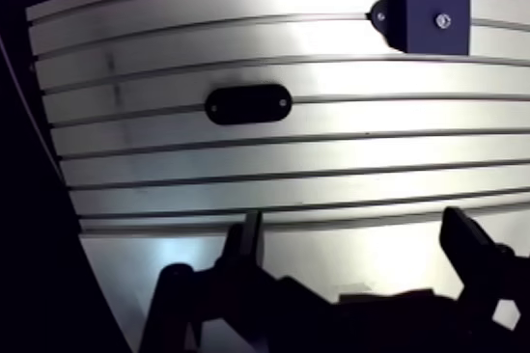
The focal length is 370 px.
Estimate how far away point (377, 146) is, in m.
0.47
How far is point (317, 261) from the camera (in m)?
0.54
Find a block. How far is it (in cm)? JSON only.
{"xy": [429, 20], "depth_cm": 33.4}
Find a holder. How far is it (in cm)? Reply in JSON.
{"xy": [247, 104], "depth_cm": 42.5}
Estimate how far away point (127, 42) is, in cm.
40.2
